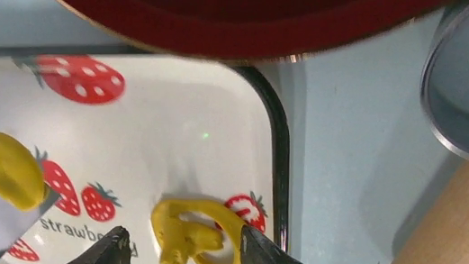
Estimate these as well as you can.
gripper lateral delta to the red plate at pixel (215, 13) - right: 0.014 metres
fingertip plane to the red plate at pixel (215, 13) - 0.095 metres
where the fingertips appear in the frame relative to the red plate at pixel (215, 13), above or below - below
